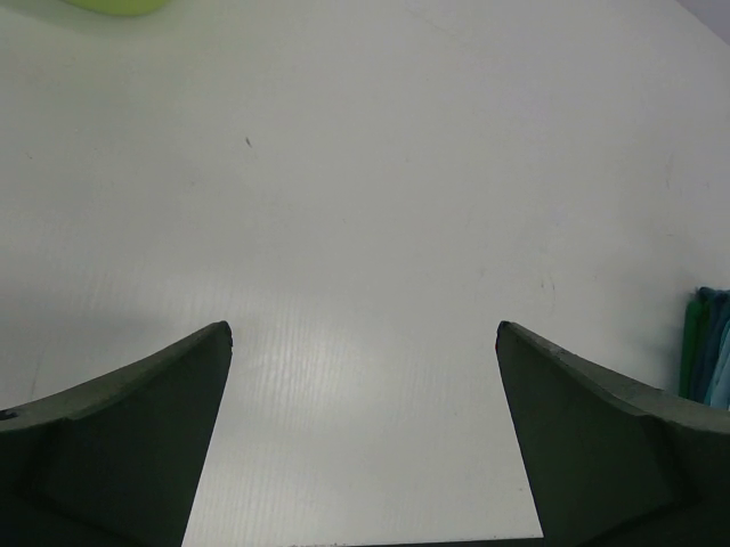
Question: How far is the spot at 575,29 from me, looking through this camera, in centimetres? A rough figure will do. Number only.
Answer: 49

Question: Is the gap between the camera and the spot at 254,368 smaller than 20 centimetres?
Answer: nope

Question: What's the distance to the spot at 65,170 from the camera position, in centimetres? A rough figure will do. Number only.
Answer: 26

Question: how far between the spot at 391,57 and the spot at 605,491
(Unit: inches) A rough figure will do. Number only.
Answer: 15

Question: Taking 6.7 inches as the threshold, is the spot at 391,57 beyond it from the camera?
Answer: yep

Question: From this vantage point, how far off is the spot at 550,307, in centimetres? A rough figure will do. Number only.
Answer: 43

